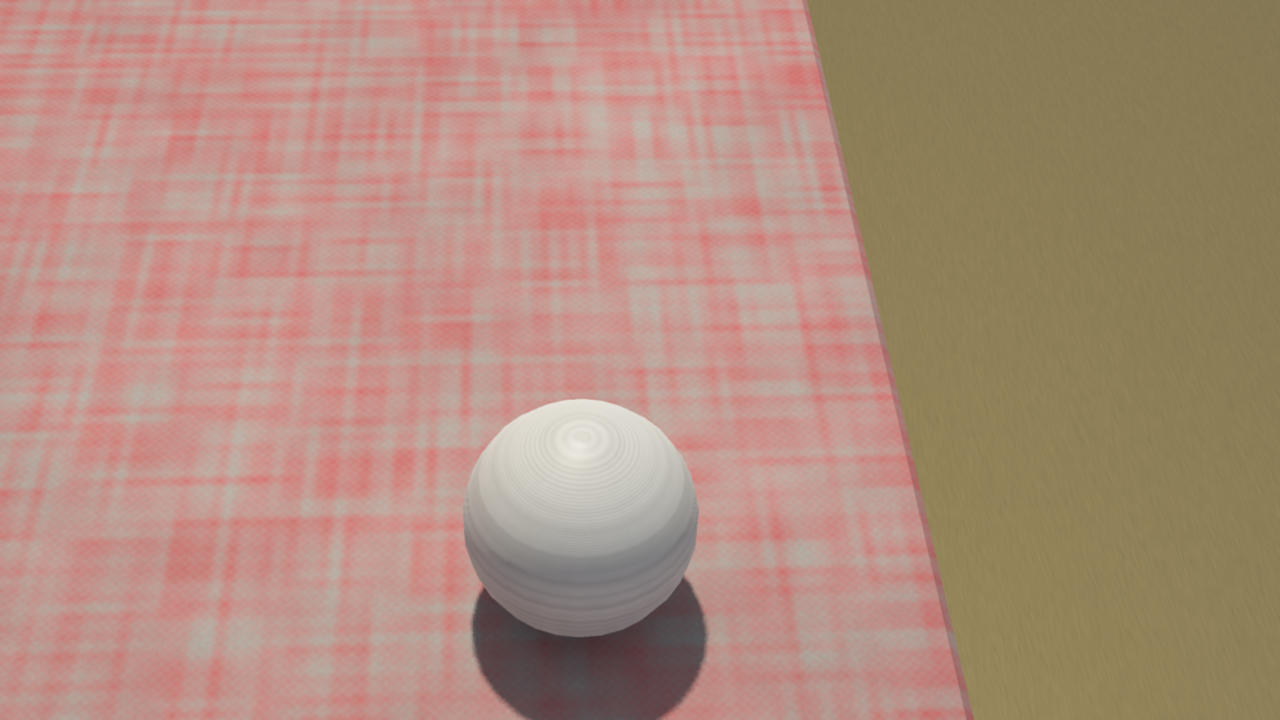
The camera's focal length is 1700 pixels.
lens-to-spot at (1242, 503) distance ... 117.6 centimetres
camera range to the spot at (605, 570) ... 28.9 centimetres
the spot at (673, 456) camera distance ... 30.1 centimetres
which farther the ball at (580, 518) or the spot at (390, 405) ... the spot at (390, 405)
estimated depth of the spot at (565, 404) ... 30.3 centimetres
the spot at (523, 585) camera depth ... 29.2 centimetres
